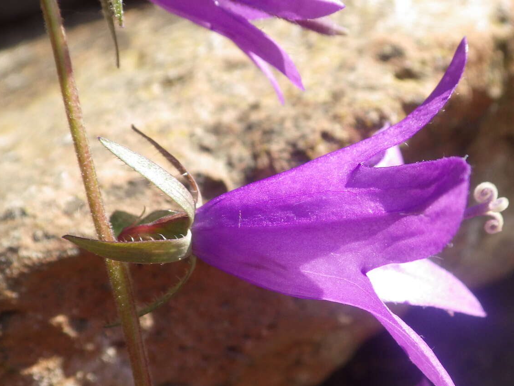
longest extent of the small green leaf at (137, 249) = 10 mm
